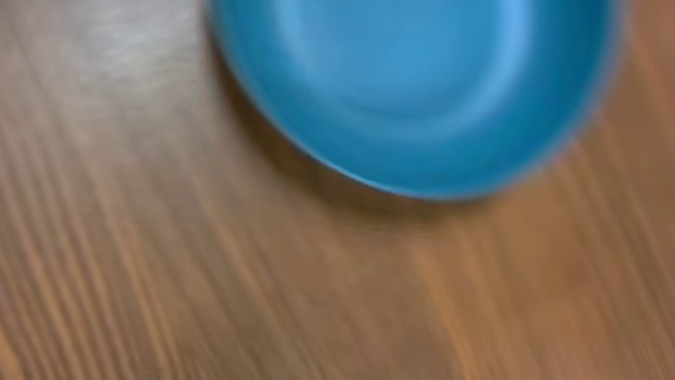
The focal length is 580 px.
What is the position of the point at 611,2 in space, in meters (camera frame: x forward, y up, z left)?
(0.301, 0.095, -0.139)

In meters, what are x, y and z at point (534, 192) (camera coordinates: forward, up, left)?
(0.333, -0.002, -0.111)

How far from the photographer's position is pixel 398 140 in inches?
11.92

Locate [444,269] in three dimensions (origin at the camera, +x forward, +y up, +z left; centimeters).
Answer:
(31.6, -4.3, -5.8)

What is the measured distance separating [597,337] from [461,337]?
0.291 feet

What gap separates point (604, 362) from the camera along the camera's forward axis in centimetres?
34.5

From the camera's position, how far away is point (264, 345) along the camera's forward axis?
0.941 feet

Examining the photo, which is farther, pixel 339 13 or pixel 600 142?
pixel 600 142

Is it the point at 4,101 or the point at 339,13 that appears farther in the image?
the point at 339,13

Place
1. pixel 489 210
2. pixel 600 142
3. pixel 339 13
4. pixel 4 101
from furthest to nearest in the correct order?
pixel 600 142 → pixel 489 210 → pixel 339 13 → pixel 4 101

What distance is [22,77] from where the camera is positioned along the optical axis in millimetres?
256

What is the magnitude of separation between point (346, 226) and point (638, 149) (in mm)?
188

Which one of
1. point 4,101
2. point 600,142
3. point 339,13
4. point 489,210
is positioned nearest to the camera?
point 4,101

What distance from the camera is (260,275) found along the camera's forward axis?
0.29 meters

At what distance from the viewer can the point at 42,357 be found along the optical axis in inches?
10.13

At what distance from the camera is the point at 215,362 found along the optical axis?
0.918 ft

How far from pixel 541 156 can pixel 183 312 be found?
7.47 inches

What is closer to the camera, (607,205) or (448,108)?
(448,108)

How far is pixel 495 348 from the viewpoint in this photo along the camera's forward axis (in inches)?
12.77

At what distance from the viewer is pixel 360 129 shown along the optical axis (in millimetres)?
298

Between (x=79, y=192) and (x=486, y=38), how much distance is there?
0.23 m

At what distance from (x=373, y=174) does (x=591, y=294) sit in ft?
0.53
